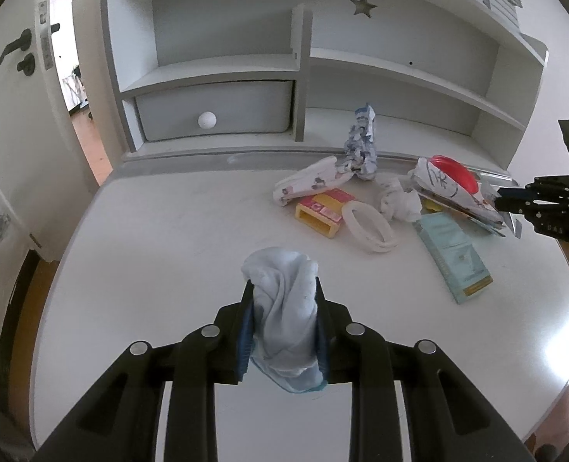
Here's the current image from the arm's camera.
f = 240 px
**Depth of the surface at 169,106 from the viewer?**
29.4 cm

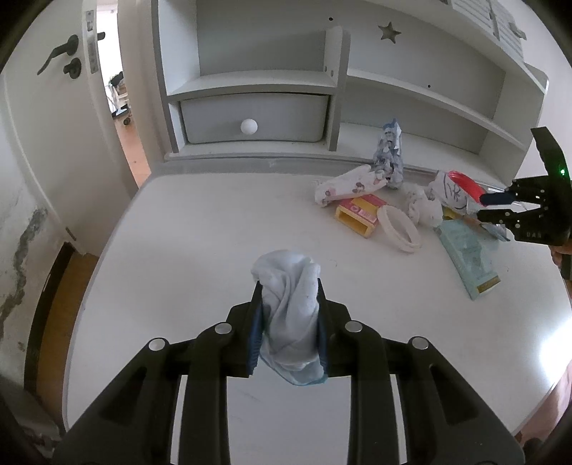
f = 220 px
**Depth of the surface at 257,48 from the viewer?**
31.4 cm

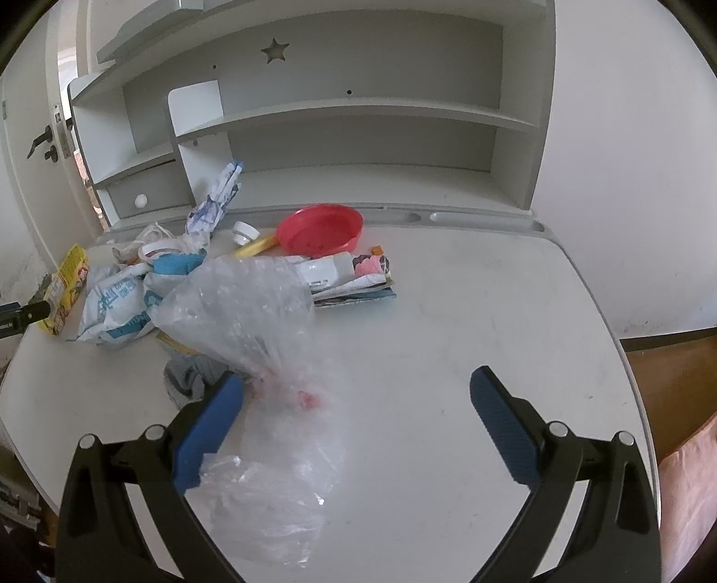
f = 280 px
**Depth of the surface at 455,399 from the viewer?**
16.7 cm

